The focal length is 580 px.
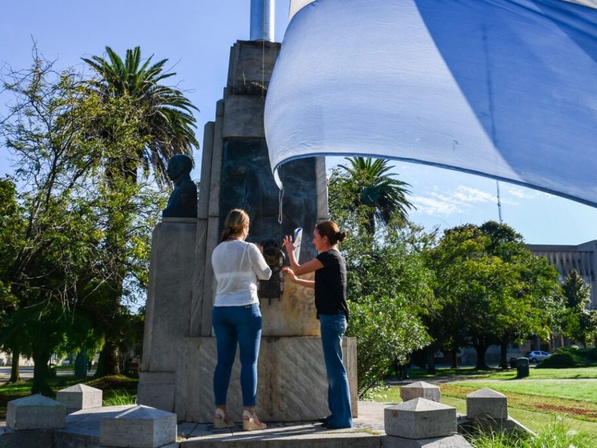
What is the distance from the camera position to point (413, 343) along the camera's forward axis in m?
18.9

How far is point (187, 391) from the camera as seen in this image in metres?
6.11

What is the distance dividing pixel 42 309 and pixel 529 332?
34609mm

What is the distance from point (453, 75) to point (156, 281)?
14.8 ft

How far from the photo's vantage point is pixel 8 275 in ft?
56.1

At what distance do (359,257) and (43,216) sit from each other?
14268 millimetres

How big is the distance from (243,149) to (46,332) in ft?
51.5

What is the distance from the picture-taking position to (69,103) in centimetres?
1612

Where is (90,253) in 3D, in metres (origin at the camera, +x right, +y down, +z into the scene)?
(-6.09, 0.86, 16.99)

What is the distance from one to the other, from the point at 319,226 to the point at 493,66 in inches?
84.2

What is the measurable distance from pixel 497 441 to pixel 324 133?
333cm

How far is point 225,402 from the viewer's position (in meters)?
5.43

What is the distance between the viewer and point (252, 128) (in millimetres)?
7310

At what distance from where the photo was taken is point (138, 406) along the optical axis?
4671mm

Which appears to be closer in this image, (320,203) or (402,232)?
(320,203)

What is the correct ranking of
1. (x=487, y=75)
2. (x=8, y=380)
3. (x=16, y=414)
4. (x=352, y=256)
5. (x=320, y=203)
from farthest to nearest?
(x=8, y=380)
(x=352, y=256)
(x=320, y=203)
(x=16, y=414)
(x=487, y=75)

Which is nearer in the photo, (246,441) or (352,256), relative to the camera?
(246,441)

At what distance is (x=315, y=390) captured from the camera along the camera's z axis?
20.1 ft

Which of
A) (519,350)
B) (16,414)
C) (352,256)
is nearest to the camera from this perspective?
(16,414)

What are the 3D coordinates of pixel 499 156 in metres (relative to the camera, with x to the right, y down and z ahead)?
(1.43, -0.48, 4.13)

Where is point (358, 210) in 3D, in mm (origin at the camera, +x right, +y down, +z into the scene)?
(2966, -652, 28773)

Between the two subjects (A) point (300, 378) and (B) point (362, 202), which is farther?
(B) point (362, 202)

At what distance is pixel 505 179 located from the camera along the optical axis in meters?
4.03
